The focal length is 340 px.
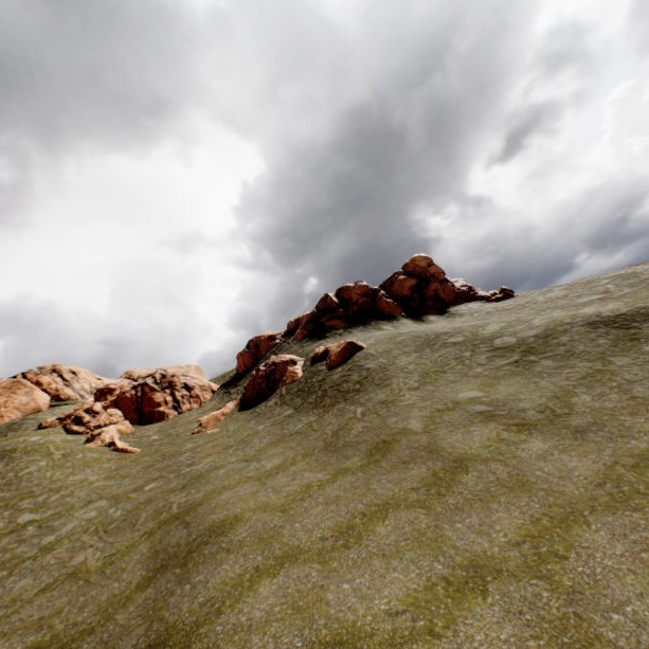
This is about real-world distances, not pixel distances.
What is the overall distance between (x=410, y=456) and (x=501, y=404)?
4694 millimetres

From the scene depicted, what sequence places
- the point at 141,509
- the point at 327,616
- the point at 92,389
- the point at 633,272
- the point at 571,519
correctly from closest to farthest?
the point at 327,616, the point at 571,519, the point at 141,509, the point at 633,272, the point at 92,389

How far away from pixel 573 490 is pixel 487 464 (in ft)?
7.40

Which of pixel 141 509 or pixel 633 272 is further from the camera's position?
pixel 633 272

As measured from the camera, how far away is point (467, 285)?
4203 cm

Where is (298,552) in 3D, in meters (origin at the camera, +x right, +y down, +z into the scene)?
(-0.66, 5.66, 8.40)

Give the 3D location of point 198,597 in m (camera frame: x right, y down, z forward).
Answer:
(-2.90, 6.32, 7.82)

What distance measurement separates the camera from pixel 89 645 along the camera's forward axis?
8.01m

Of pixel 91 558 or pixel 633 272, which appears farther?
pixel 633 272

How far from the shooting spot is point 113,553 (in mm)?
11923

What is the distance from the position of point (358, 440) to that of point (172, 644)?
28.8 ft

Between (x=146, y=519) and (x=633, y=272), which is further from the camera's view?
(x=633, y=272)

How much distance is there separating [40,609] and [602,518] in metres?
15.2

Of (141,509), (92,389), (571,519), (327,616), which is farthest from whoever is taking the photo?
(92,389)

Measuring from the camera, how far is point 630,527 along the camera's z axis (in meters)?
6.83

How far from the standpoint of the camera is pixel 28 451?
23499 mm

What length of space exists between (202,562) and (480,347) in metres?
17.2

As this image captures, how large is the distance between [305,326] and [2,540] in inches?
1012

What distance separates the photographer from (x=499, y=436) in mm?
11560

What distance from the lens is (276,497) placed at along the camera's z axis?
461 inches

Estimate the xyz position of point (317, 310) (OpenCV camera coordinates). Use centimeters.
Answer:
(-80, -137, 3637)

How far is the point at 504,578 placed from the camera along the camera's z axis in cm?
625

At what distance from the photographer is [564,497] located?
8092 mm
